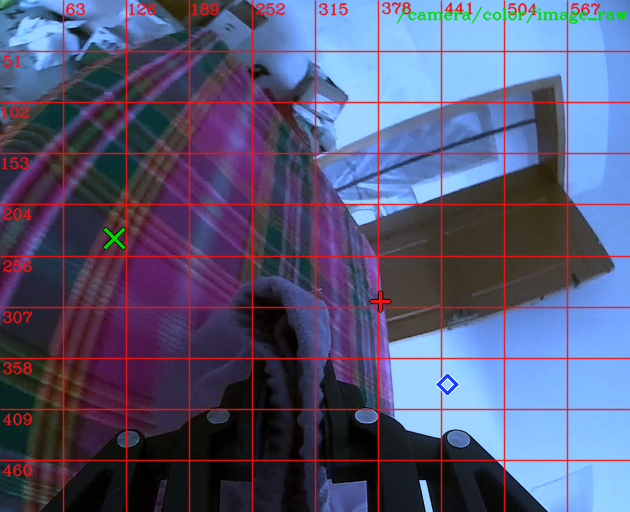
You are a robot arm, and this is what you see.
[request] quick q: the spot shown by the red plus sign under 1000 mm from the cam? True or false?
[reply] true
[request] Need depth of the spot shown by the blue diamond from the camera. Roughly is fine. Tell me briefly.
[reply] Around 1543 mm.
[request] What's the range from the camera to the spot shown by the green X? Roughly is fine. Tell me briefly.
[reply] Somewhere near 183 mm.
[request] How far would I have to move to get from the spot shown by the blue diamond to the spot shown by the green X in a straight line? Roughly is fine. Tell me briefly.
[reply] Close to 1828 mm.
